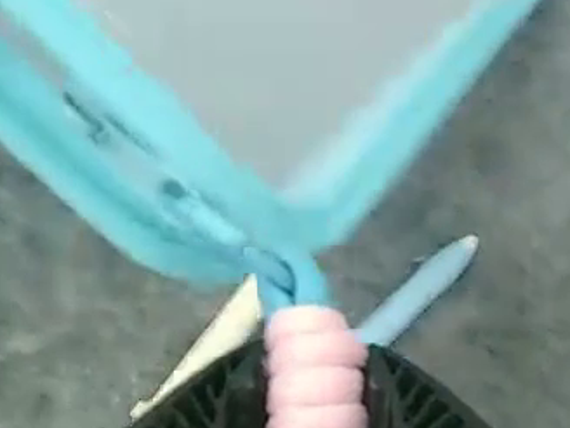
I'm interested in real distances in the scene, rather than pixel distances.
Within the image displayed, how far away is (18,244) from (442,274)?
137 mm

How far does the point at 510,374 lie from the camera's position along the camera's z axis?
26.6 cm

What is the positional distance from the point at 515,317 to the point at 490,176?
0.165 feet

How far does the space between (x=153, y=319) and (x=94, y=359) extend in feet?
0.070

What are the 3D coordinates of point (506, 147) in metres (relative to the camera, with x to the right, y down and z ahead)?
(0.079, -0.024, 0.277)

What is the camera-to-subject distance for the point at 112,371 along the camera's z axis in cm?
24.8

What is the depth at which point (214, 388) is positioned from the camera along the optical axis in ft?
0.398

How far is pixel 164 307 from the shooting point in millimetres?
253

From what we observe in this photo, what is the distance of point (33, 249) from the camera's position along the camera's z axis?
0.251m

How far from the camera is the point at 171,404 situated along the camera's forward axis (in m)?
0.112

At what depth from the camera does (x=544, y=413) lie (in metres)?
0.266

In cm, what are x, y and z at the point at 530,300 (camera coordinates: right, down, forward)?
(8.6, 3.0, 27.1)

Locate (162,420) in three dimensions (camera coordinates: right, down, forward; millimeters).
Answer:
(-17, 28, 109)

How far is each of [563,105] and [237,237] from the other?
17.9 cm

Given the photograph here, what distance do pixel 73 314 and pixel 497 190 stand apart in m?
0.148

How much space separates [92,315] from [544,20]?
0.190m

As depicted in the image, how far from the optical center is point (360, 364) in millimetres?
128

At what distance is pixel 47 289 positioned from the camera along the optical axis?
0.819 feet
